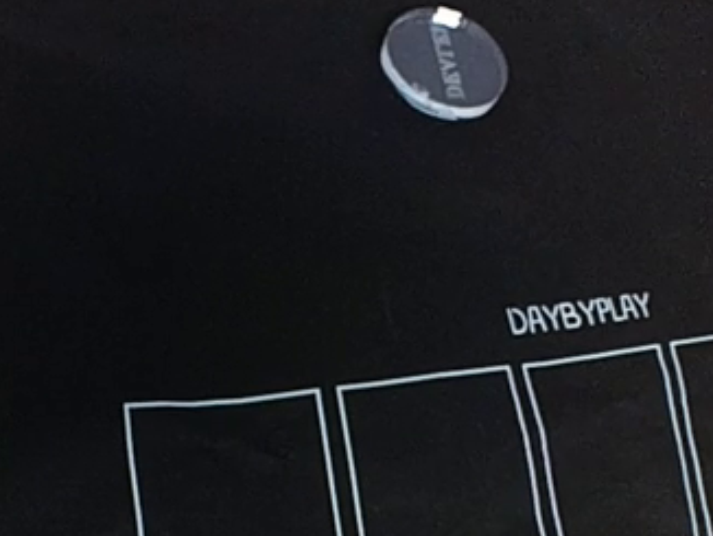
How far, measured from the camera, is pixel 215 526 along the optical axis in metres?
0.23

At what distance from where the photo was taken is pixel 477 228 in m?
0.31

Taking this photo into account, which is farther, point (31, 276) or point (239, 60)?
point (239, 60)

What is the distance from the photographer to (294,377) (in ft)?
0.86

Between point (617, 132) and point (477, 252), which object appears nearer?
point (477, 252)

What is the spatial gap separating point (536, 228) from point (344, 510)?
14.6cm

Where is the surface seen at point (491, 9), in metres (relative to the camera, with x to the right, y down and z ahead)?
(0.069, -0.131, 0.361)

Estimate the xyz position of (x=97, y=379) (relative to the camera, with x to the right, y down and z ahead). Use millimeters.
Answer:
(-88, 38, 242)

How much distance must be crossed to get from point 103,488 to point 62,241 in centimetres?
9.2

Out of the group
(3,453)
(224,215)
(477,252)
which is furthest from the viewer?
(477,252)

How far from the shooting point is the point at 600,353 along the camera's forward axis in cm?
29.9

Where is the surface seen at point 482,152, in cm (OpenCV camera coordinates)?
(5.5, -5.1, 32.3)

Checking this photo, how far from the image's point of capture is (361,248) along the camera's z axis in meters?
0.29

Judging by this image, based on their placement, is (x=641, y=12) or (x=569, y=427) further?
(x=641, y=12)

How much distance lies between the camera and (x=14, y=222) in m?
0.26

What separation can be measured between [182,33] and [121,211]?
0.302 feet

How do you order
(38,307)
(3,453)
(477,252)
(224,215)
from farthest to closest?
(477,252) → (224,215) → (38,307) → (3,453)

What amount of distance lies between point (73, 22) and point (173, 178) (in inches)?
3.63

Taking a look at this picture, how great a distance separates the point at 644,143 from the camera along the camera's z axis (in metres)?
0.35

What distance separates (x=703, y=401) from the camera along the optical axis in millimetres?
302

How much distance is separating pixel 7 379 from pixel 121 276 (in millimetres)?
55

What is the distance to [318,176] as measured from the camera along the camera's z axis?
0.974 ft

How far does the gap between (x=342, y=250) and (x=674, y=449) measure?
6.42 inches
